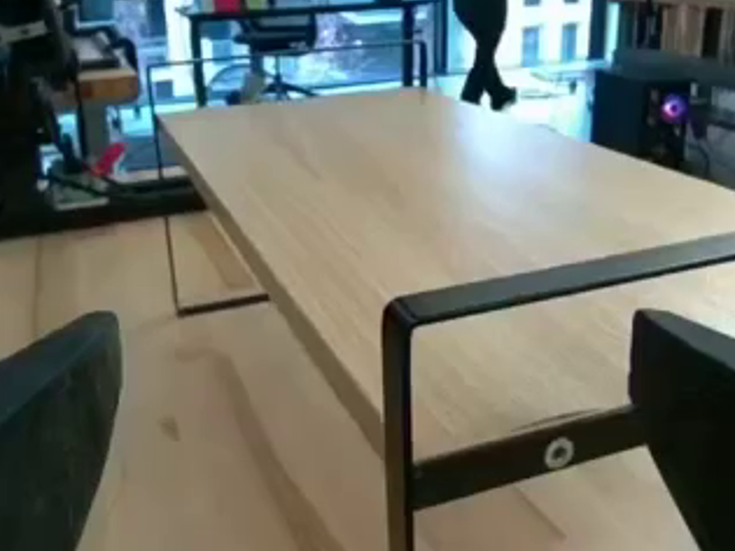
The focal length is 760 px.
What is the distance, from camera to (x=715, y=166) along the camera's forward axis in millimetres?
3535

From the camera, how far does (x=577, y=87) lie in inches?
171.54

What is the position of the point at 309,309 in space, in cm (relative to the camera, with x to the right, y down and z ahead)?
(-1.8, 1.0, 22.5)

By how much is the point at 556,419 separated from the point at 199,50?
12.818 feet

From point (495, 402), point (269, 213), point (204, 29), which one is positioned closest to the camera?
point (495, 402)

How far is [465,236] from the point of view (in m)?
0.28

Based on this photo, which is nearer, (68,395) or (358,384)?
(68,395)

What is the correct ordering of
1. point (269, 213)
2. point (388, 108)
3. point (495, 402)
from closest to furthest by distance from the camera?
point (495, 402) → point (269, 213) → point (388, 108)

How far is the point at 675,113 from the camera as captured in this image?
3428mm

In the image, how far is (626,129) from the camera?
3517mm

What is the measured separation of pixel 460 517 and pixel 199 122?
0.28 meters

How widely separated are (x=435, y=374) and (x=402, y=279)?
0.195ft

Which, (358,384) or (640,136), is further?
(640,136)

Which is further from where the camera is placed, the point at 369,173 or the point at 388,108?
the point at 388,108

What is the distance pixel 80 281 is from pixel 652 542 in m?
0.46

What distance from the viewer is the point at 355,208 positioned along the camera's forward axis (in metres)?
0.31

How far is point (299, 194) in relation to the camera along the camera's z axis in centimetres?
32.8

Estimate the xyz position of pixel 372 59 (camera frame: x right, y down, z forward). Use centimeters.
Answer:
(2.2, -127.0, 439.8)

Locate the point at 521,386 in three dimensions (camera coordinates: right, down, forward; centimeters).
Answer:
(3.6, 2.6, 18.6)

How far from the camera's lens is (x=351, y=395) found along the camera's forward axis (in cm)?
19.0

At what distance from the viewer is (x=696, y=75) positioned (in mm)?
3325

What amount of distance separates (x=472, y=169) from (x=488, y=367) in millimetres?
179
